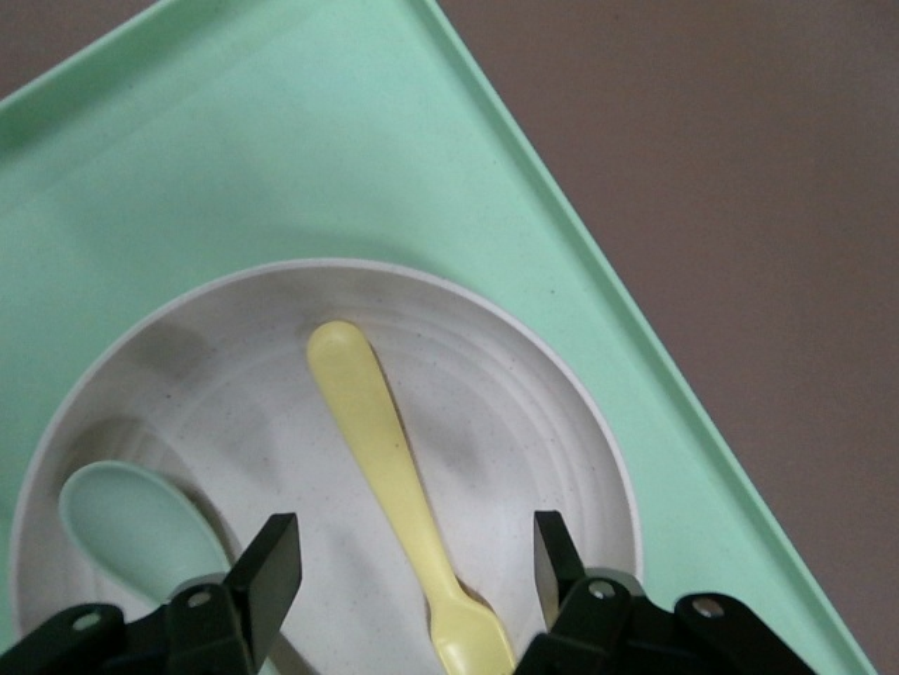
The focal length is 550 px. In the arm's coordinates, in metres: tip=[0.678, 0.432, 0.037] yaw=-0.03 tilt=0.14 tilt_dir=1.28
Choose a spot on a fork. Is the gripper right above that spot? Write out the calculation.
Fork: at (401, 485)
Where the gripper would land: (418, 512)
Error right in the picture ≈ -0.006 m
Error up in the picture ≈ 0.009 m
Picture right, in the arm's axes = (cos(yaw), sin(yaw)) = (cos(-0.03), sin(-0.03)) = (1.000, -0.030)
Picture up, in the arm's axes = (-sin(yaw), cos(yaw)) = (0.030, 1.000)
Move = error right × picture right + error up × picture up = -0.006 × (1.000, -0.030) + 0.009 × (0.030, 1.000) = (-0.006, 0.009) m
Target = tip + move = (0.678, 0.432) + (-0.006, 0.009) = (0.672, 0.441) m
Length of the move = √((-0.006)² + 0.009²) = 0.011 m
Lined up (within 0.02 m)? 0.011 < 0.02, so yes
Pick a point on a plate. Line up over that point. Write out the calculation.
Plate: at (562, 423)
Where the gripper would land: (418, 512)
Error right in the picture ≈ 0.051 m
Error up in the picture ≈ 0.030 m
Picture right, in the arm's axes = (cos(yaw), sin(yaw)) = (cos(-0.03), sin(-0.03)) = (1.000, -0.030)
Picture up, in the arm's axes = (-sin(yaw), cos(yaw)) = (0.030, 1.000)
Move = error right × picture right + error up × picture up = 0.051 × (1.000, -0.030) + 0.030 × (0.030, 1.000) = (0.052, 0.028) m
Target = tip + move = (0.678, 0.432) + (0.052, 0.028) = (0.730, 0.460) m
Length of the move = √(0.052² + 0.028²) = 0.059 m
Lined up before the move (within 0.02 m)? 0.059 ≥ 0.02, so no
